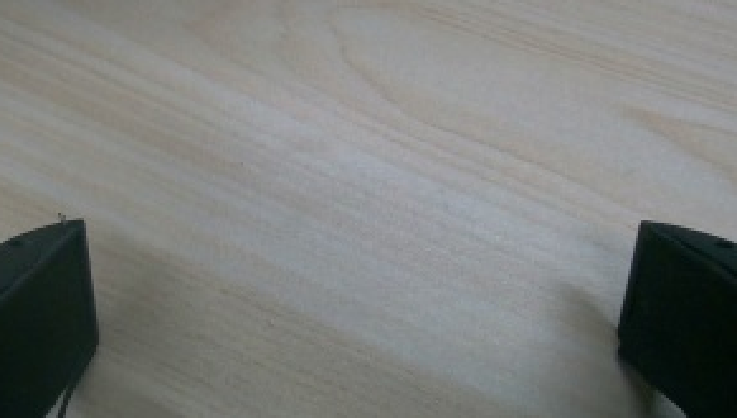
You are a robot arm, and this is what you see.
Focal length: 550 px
For this photo, is the spot at pixel 690,236 or the spot at pixel 277,171 closer to the camera?
[A] the spot at pixel 690,236
[B] the spot at pixel 277,171
-> [A] the spot at pixel 690,236
Distance from camera: which is greater, the spot at pixel 426,127 or the spot at pixel 173,328?
[A] the spot at pixel 173,328
[B] the spot at pixel 426,127
-> [B] the spot at pixel 426,127
Which of these two is further from the camera: the spot at pixel 411,269, the spot at pixel 664,272?
[A] the spot at pixel 664,272
[B] the spot at pixel 411,269
-> [B] the spot at pixel 411,269
what is distance between the spot at pixel 411,269 and the spot at pixel 277,171
[A] 23 millimetres
[B] 16 millimetres
[C] 11 millimetres
[D] 33 millimetres
-> [D] 33 millimetres
